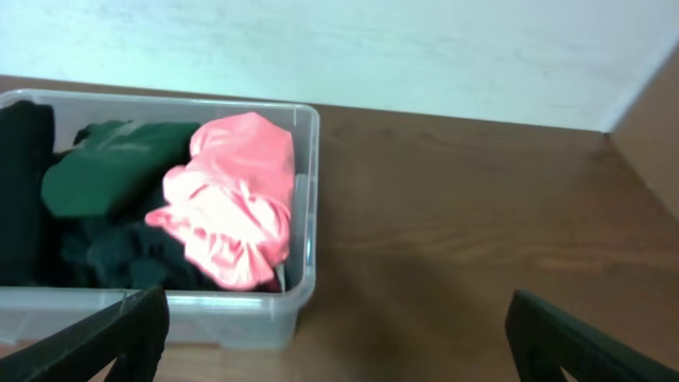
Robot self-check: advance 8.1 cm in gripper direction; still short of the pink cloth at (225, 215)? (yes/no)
Yes
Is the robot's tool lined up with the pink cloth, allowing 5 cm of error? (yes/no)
No
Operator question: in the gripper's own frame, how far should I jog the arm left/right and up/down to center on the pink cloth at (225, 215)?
Left: 10 cm / down: 7 cm
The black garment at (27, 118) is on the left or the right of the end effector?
Left
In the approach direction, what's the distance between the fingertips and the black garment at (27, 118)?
25 cm
